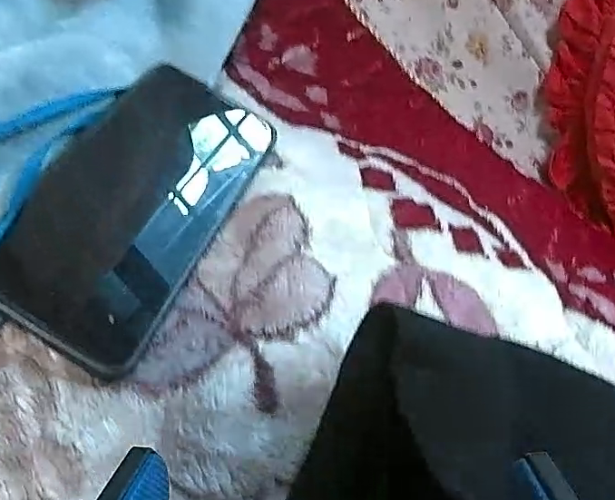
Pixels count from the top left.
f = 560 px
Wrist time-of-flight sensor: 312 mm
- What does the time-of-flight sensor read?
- The time-of-flight sensor reads 312 mm.
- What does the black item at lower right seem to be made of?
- It seems to be made of fabric.
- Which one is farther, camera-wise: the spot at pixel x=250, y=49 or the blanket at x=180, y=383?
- The spot at pixel x=250, y=49
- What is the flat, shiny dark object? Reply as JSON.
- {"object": "phone"}
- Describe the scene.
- A dark phone lies on a fluffy cream blanket with a pink floral pattern and a red border. A black piece of cloth is at the lower right, and a blue cord is at the left. Flowered fabric and a red ruffled edge show at the upper right, and two blue-and-black gripper tips appear along the bottom.
